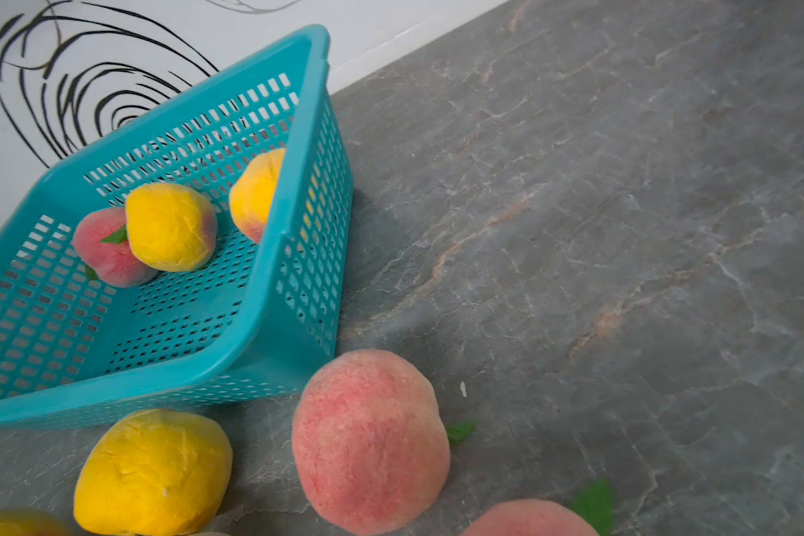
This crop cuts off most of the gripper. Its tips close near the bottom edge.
How far do I need to slide sideways to line up with the teal basket at <47, 348>, in centimetres?
Looks like 35.1 cm to the left.
Where along the depth axis is the teal basket at <47, 348>, counting from the camera, in centimetres?
34.1 cm or so.
